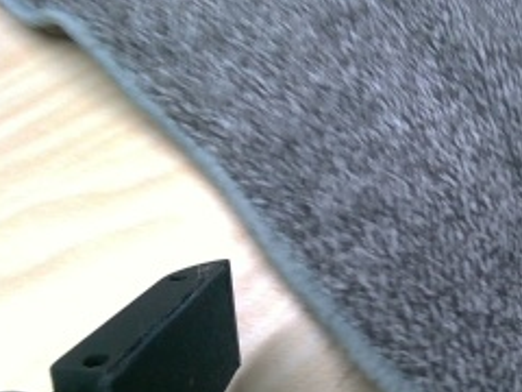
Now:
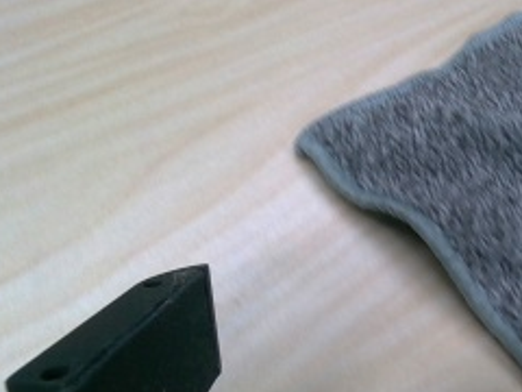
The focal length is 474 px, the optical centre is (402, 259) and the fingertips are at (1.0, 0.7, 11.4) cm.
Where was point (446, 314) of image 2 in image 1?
[121, 115]
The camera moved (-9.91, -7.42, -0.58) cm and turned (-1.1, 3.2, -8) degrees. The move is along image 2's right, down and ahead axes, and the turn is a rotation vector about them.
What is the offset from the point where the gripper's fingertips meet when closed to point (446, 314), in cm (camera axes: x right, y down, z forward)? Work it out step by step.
In image 1: (121, 115)
Lens distortion: small
Corrected for the turn = (121, 115) rotated by (1.1, -3.2, 8) degrees = (107, 59)
Shift in x = 107 - 446 = -339 px
Pixels from centre = 107 - 402 = -295 px
Depth = (focal length · move right - pixels from centre · move ahead) / shift = (474 · (-9.91) - (-295) · (-0.58)) / (-339) = (-4697.34 - 171.1) / (-339) = -4868.44 / (-339) = 14.4 cm
Right of the camera = (x - centre x) · depth / focal length = (446 - 402) · 14.4 / 474 = 1.3 cm
Down from the camera = (y - centre y) · depth / focal length = (314 - 259) · 14.4 / 474 = 1.7 cm
Offset = (right, down, depth) - fingertips = (1.3, 1.7, 14.4) - (1.0, 0.7, 11.4) = (0.3, 1.0, 3.0) cm
Would the fingertips close on that exact spot? no
